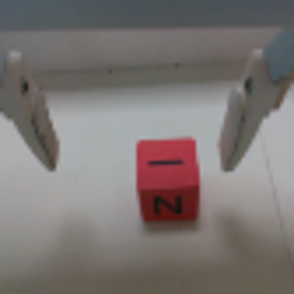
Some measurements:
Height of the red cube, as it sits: 3.6 cm.
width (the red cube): 3.2 cm.
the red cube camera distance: 20.5 cm.
